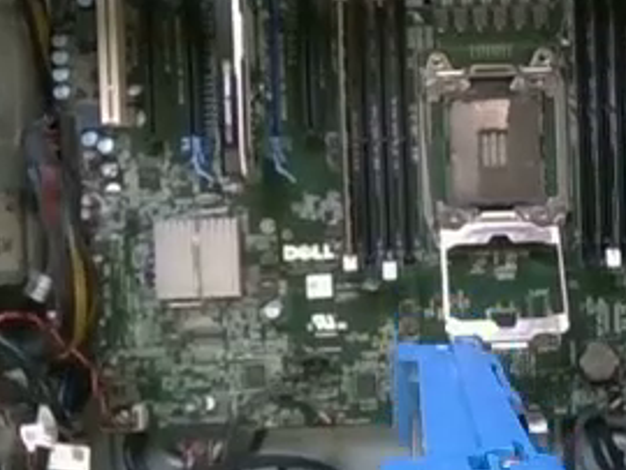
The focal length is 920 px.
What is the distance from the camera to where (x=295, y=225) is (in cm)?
49.0

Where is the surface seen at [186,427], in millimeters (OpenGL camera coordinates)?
(-67, -104, -496)

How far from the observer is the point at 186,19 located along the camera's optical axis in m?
0.499

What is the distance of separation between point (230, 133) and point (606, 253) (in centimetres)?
20.3

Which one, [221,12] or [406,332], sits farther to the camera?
[406,332]

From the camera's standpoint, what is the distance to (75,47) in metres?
0.501

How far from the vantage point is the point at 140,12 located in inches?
19.68

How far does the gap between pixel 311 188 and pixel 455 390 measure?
0.310 metres

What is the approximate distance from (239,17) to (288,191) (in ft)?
0.332

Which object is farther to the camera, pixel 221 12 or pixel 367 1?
pixel 367 1

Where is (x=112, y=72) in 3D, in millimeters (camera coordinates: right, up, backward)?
(-102, 83, -489)

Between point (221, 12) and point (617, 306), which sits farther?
point (617, 306)

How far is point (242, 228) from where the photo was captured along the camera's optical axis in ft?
1.617

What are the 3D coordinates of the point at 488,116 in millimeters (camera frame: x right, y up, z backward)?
(92, 62, -482)

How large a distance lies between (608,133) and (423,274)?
4.85 inches

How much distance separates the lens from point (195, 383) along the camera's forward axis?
0.495m

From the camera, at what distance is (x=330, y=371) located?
0.489 metres

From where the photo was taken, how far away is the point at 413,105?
0.486 meters

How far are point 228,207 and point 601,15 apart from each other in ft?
0.725

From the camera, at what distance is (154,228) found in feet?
1.629

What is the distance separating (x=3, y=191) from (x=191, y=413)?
148 mm
